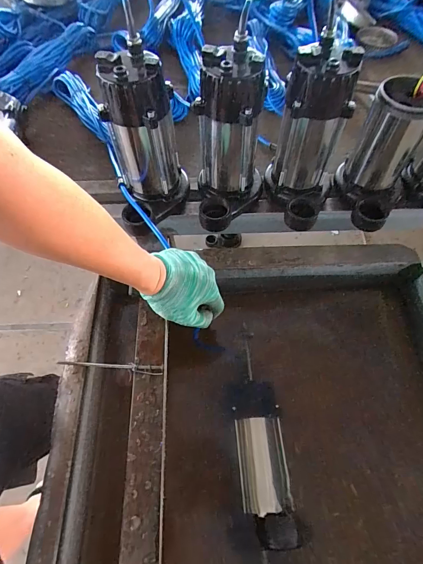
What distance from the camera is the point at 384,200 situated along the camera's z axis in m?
0.575

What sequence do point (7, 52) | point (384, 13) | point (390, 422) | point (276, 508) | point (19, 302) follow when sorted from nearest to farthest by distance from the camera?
point (276, 508)
point (390, 422)
point (7, 52)
point (384, 13)
point (19, 302)

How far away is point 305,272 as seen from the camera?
1.859 ft

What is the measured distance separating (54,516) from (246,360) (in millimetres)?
362

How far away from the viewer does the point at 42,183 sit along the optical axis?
0.242 meters

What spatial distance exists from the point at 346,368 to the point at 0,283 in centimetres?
153.6

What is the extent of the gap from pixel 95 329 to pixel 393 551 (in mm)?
548

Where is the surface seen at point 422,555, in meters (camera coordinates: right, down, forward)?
(0.297, 0.385, 0.450)

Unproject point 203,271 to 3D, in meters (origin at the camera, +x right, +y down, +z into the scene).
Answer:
(-0.012, -0.016, 0.462)

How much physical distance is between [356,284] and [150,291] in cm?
38.8

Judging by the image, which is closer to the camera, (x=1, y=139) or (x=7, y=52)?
(x=1, y=139)

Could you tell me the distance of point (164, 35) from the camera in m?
0.910

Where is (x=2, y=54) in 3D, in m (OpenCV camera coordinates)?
(-0.581, -0.631, 0.885)

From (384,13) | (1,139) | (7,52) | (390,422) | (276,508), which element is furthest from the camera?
(384,13)

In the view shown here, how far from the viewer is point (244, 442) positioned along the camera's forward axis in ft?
1.715

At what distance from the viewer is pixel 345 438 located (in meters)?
0.540

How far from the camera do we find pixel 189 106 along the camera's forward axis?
735mm

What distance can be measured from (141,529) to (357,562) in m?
0.354

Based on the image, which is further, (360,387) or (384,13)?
(384,13)

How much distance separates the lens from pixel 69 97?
0.751 meters

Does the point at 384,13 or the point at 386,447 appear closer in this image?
the point at 386,447

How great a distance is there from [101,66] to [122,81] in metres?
0.043

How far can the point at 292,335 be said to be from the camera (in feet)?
2.003
